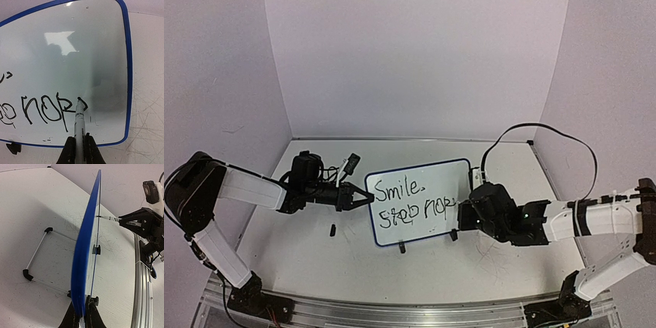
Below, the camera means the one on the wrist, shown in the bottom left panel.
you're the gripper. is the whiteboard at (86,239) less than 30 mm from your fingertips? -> No.
